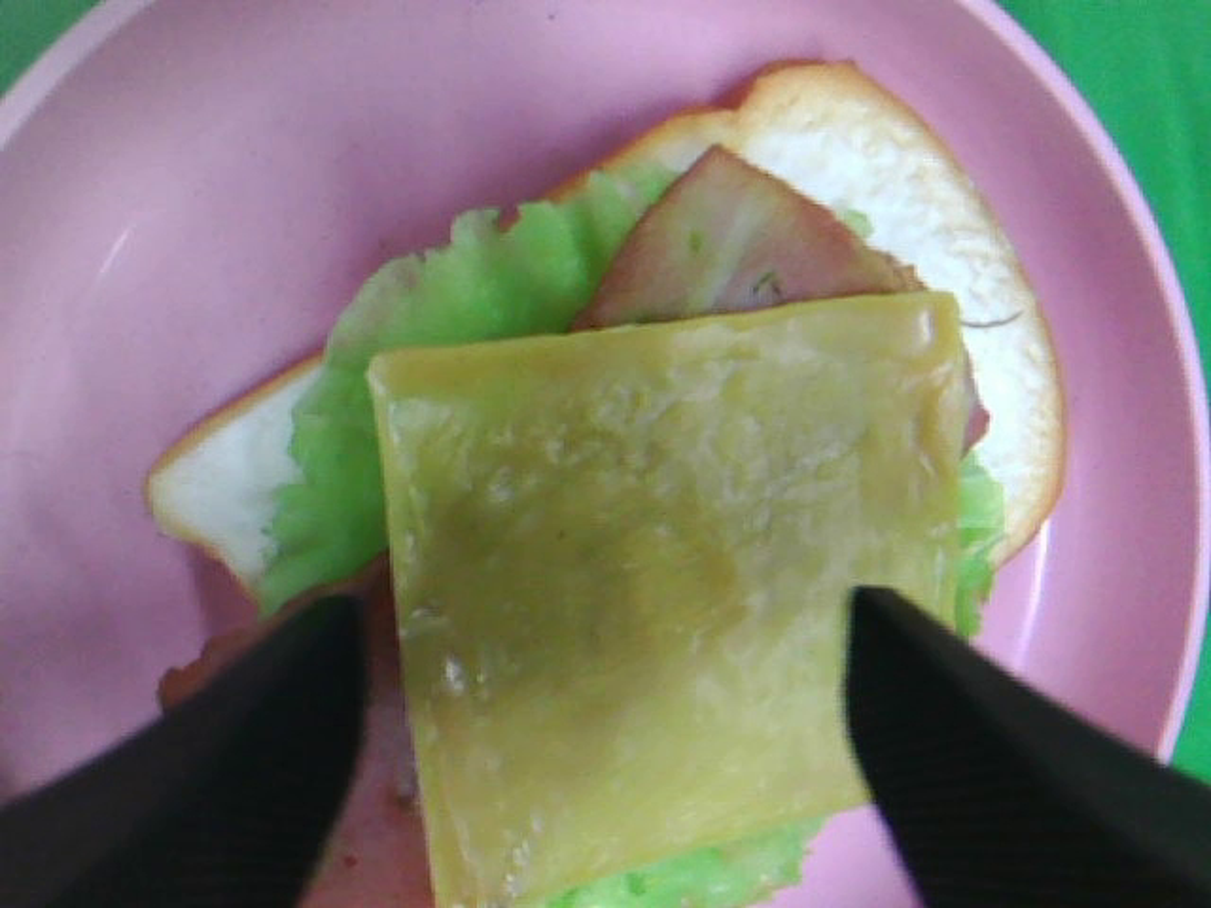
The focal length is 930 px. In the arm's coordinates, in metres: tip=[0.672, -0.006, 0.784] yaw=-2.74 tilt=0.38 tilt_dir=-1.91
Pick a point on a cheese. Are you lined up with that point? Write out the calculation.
Cheese: pixel (663, 589)
Where the gripper would land: (585, 638)
Error right in the image: about 0.011 m
Error up in the image: about 0.006 m
Image right, in the arm's axes = (cos(yaw), sin(yaw)) = (cos(-2.74), sin(-2.74)) = (-0.920, -0.391)
Image up, in the arm's axes = (-sin(yaw), cos(yaw)) = (0.391, -0.920)
Move = error right * image right + error up * image up = 0.011 * (-0.920, -0.391) + 0.006 * (0.391, -0.920) = (-0.008, -0.010) m
Target = tip + move = (0.672, -0.006) + (-0.008, -0.010) = (0.664, -0.016) m
Distance to move = sqrt((-0.008)^2 + (-0.010)^2) = 0.013 m
Lined up (within 0.02 m)? 0.013 < 0.02, so yes
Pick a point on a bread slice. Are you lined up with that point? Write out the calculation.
Bread slice: pixel (852, 154)
Where the gripper would land: (585, 638)
Error right in the image: about 0.047 m
Error up in the image: about 0.071 m
Image right, in the arm's axes = (cos(yaw), sin(yaw)) = (cos(-2.74), sin(-2.74)) = (-0.920, -0.391)
Image up, in the arm's axes = (-sin(yaw), cos(yaw)) = (0.391, -0.920)
Move = error right * image right + error up * image up = 0.047 * (-0.920, -0.391) + 0.071 * (0.391, -0.920) = (-0.015, -0.084) m
Target = tip + move = (0.672, -0.006) + (-0.015, -0.084) = (0.657, -0.090) m
Distance to move = sqrt((-0.015)^2 + (-0.084)^2) = 0.085 m
Lined up (within 0.02 m)? 0.085 >= 0.02, so no
